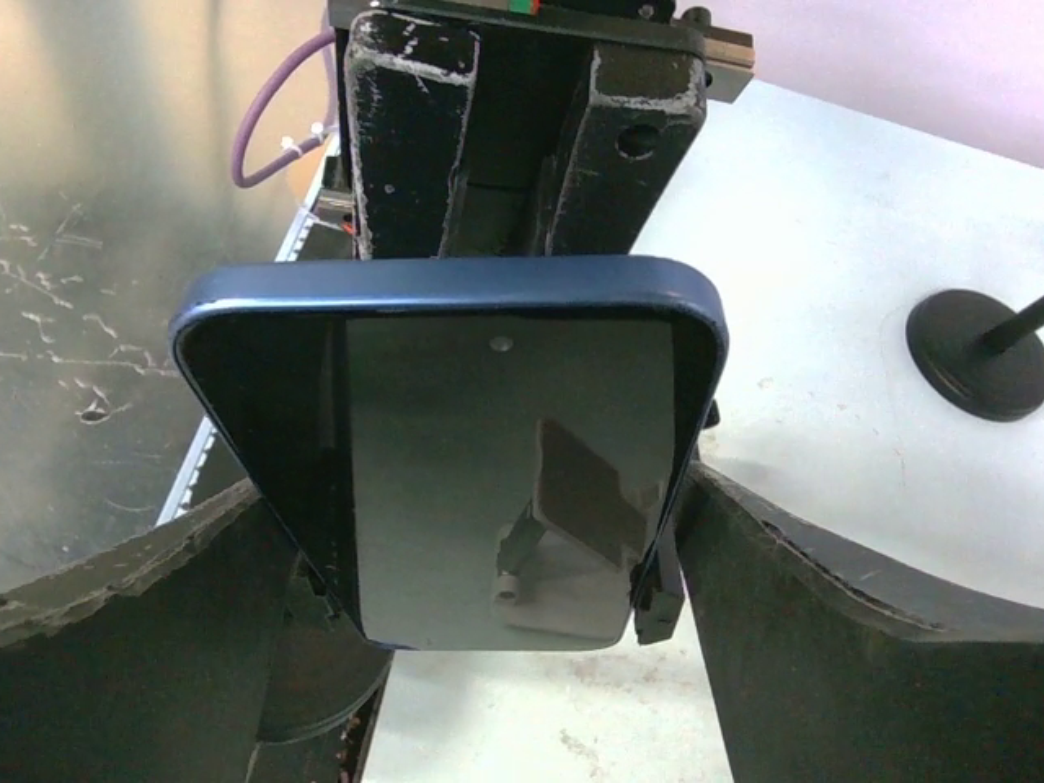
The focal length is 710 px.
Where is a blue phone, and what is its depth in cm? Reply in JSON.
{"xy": [459, 400], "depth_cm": 9.9}
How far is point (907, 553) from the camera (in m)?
0.453
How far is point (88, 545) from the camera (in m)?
0.366
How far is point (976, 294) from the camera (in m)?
0.558
